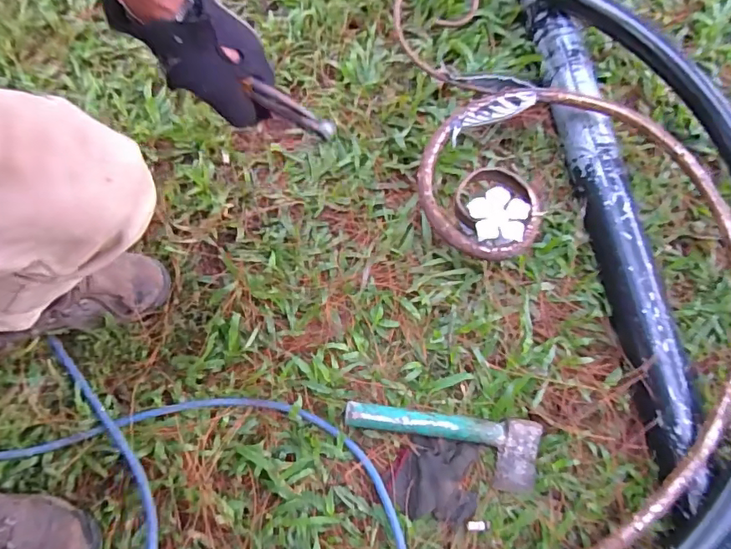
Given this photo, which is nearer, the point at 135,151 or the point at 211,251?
the point at 135,151

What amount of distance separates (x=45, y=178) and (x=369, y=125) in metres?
0.534

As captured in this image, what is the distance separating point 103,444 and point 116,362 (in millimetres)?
108

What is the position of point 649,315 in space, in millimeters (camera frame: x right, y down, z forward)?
(380, 56, 687)

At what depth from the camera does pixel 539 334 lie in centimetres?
74.2

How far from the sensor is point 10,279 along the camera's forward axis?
499 millimetres

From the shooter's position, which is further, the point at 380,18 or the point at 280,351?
the point at 380,18

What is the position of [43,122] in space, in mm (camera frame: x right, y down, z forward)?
(-223, -105, 412)

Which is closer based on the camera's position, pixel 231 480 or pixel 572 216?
pixel 231 480

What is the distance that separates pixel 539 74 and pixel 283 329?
0.572m

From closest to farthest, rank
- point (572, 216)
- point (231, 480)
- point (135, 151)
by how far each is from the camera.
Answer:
point (135, 151), point (231, 480), point (572, 216)

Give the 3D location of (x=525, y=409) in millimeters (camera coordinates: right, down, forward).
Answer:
(218, 184, 706)

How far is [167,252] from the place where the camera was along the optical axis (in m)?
0.804

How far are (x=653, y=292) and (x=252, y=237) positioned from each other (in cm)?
57.0

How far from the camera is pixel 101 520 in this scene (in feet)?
2.285

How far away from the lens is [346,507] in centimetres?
67.9

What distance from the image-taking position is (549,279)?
2.494 feet

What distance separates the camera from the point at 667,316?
0.691m

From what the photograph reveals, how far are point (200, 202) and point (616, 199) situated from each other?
60.3 centimetres

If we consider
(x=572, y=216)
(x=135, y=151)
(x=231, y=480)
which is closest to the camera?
(x=135, y=151)

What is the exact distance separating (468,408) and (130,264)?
1.647ft

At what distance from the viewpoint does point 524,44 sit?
896mm

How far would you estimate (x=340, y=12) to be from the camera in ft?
3.027
